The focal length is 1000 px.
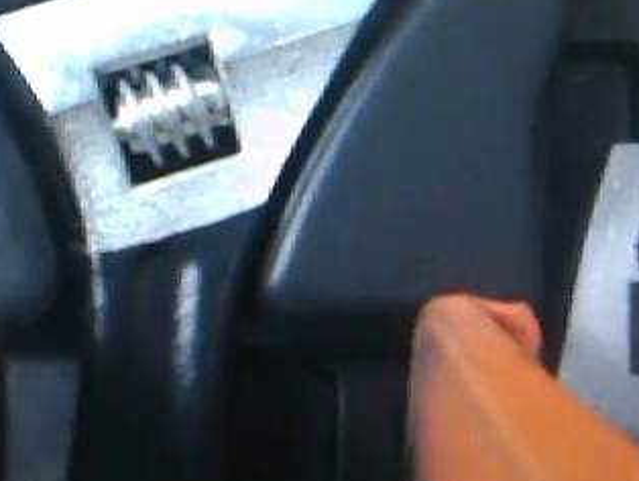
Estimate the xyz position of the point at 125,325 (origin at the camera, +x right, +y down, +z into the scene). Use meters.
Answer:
(-0.025, 0.011, 0.127)

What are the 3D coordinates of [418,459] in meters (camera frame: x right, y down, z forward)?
(0.011, 0.024, 0.116)

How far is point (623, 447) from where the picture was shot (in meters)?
0.09

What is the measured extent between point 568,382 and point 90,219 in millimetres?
65

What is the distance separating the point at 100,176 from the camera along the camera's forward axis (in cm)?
12.6

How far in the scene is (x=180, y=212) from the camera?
0.13 meters

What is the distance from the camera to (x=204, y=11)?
12.6 centimetres

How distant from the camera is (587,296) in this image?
138 millimetres

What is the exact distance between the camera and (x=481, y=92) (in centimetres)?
13.0

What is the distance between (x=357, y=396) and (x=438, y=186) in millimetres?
31

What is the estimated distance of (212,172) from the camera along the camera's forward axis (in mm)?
127

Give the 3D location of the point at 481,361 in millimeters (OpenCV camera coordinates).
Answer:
(16, 12, 104)

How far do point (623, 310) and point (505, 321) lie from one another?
0.02 meters

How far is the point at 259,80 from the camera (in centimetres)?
12.7

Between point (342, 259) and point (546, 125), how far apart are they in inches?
1.23

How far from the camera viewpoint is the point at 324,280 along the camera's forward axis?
129 millimetres

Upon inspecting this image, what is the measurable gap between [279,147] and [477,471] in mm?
49

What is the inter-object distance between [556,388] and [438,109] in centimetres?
4.2
